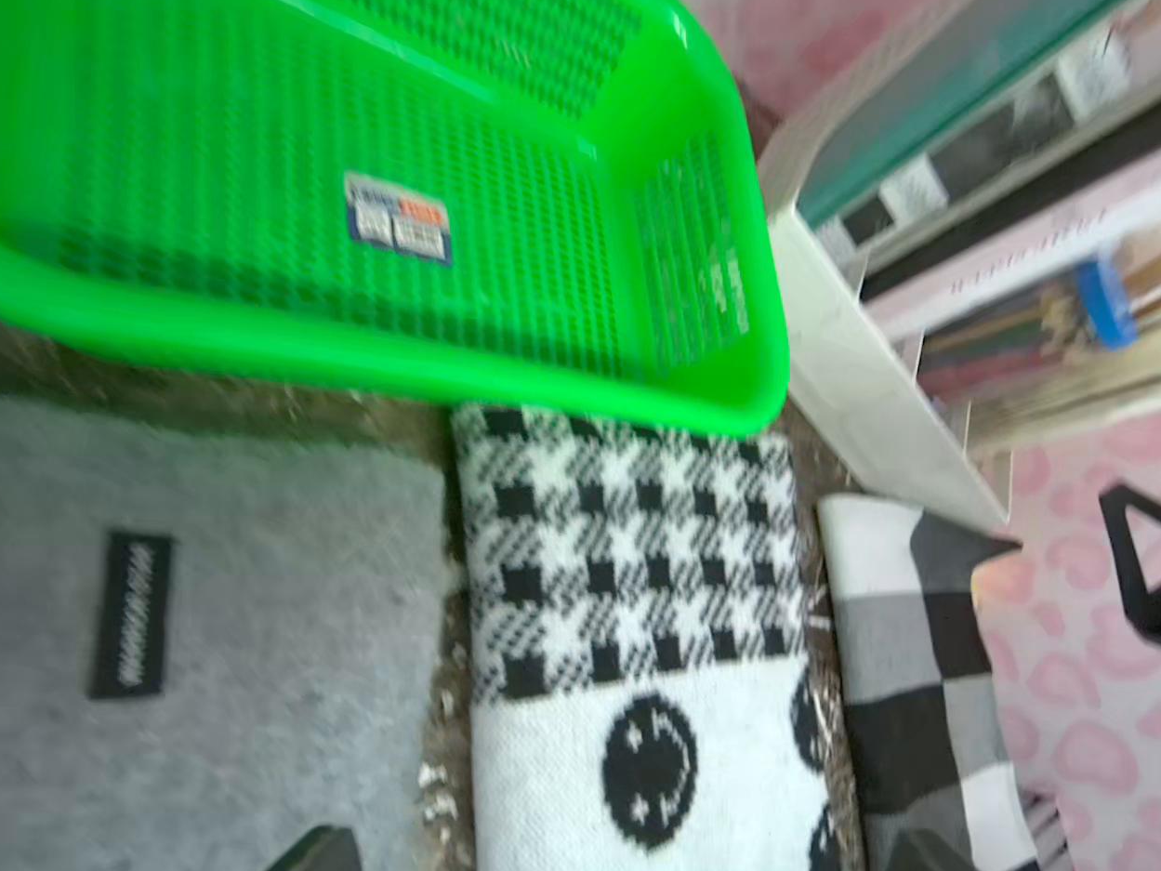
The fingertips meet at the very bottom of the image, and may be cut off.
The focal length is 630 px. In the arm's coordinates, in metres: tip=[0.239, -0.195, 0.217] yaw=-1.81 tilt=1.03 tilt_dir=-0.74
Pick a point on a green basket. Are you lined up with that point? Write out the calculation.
Green basket: pixel (136, 146)
Where the gripper would land if lowered vertically: (326, 812)
Offset right in the image ≈ -0.109 m
Offset up in the image ≈ 0.241 m
Image right, in the arm's axes = (cos(yaw), sin(yaw)) = (cos(-1.81), sin(-1.81)) = (-0.237, -0.972)
Image up, in the arm's axes = (-sin(yaw), cos(yaw)) = (0.972, -0.237)
Move = offset right * image right + offset up * image up = -0.109 * (-0.237, -0.972) + 0.241 * (0.972, -0.237) = (0.260, 0.049) m
Goal = tip + move = (0.239, -0.195) + (0.260, 0.049) = (0.499, -0.146) m
Length of the move = sqrt(0.260^2 + 0.049^2) = 0.265 m
Lined up (within 0.02 m)? 0.265 >= 0.02, so no
